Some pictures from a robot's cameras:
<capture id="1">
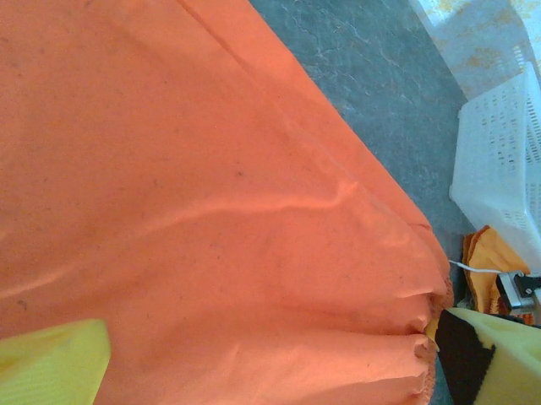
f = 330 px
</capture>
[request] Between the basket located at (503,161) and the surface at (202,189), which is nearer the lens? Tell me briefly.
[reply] Should be the surface at (202,189).
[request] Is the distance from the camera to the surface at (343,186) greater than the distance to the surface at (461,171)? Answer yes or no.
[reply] No
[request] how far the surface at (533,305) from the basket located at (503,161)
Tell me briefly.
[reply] About 20.9 centimetres.
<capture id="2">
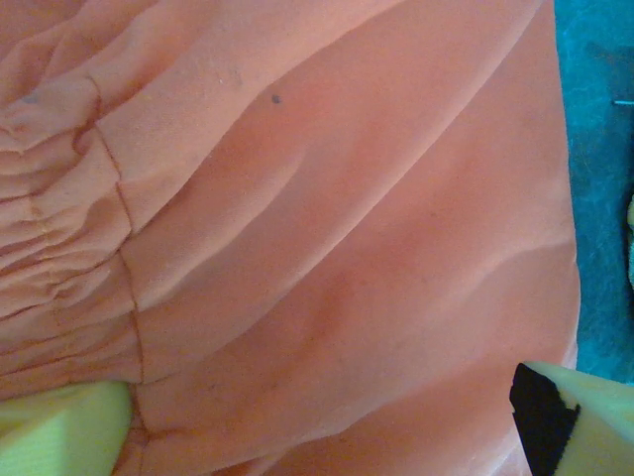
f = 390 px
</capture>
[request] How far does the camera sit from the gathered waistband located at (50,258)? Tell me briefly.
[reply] It's 7.8 centimetres away.
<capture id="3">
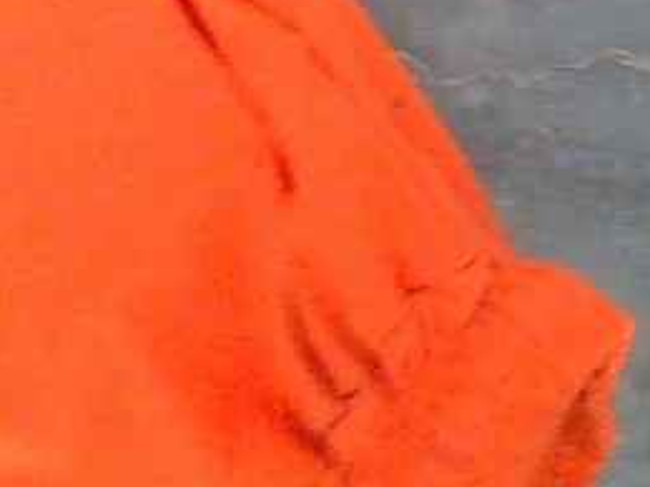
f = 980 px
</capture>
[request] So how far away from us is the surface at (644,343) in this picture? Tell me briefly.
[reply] Close to 26.1 centimetres.
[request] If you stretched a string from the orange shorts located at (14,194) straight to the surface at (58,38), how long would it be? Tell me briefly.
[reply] Around 3.9 centimetres.
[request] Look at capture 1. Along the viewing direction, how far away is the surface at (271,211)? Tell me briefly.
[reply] The camera is 25.3 centimetres from the surface at (271,211).
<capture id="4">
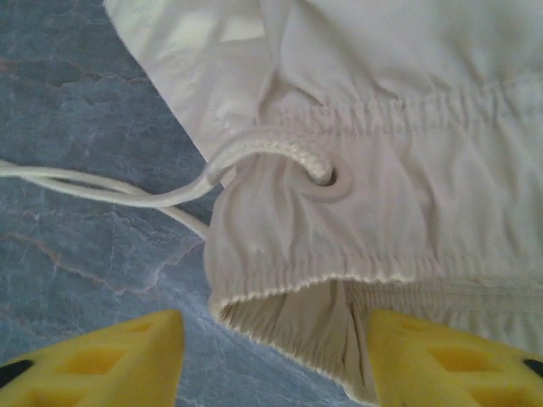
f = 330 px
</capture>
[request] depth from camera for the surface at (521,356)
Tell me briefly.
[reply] 6.5 centimetres, roughly.
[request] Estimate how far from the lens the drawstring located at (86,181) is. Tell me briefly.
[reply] 18.3 centimetres.
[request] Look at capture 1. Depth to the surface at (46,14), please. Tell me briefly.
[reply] That's 16.7 centimetres.
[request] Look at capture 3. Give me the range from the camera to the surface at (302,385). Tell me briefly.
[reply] 22.2 centimetres.
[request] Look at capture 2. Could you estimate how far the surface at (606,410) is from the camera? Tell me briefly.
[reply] It's about 6.6 centimetres away.
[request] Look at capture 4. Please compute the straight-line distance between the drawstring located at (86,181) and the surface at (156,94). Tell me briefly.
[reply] Just about 6.3 centimetres.
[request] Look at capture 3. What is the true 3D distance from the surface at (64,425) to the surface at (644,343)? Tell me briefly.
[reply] 14.8 centimetres
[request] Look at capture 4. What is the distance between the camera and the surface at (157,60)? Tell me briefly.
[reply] 18.2 centimetres.
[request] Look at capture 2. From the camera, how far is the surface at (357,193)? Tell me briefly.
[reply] 11.6 centimetres or so.
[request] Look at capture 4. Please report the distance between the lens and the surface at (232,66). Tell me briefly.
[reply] Somewhere near 17.4 centimetres.
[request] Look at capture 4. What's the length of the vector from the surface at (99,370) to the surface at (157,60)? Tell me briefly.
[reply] The distance is about 16.1 centimetres.
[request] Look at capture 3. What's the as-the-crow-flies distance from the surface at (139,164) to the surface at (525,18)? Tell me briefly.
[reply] roughly 11.5 centimetres
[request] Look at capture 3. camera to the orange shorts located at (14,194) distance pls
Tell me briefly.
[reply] Estimated at 23.3 centimetres.
